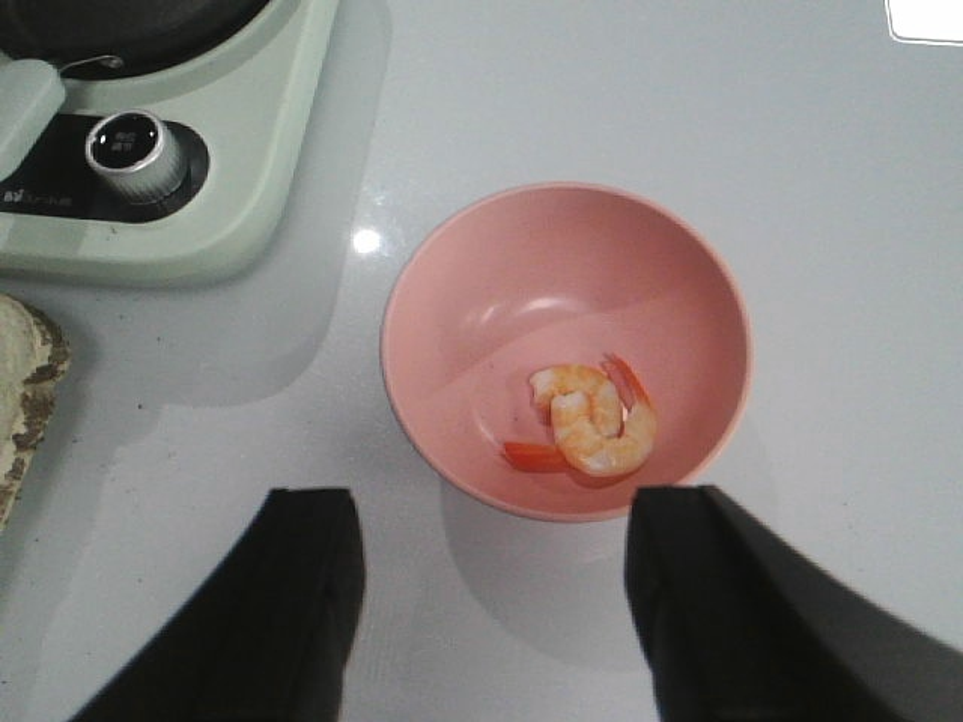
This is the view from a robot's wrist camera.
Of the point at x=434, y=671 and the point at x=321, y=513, the point at x=321, y=513 is higher.
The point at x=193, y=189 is 6.1 centimetres above the table.
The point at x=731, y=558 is 21.6 centimetres above the table.
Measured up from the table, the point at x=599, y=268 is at 3.0 centimetres.
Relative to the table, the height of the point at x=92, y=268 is 5.1 centimetres.
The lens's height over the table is 30.8 centimetres.
